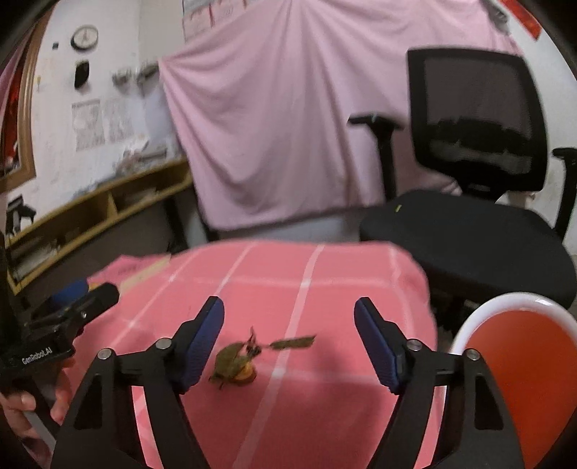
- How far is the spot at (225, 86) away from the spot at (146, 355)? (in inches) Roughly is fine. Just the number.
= 44
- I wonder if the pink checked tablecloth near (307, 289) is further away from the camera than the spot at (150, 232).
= no
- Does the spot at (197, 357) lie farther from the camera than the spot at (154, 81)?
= no
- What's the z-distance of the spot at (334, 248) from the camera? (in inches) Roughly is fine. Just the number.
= 12
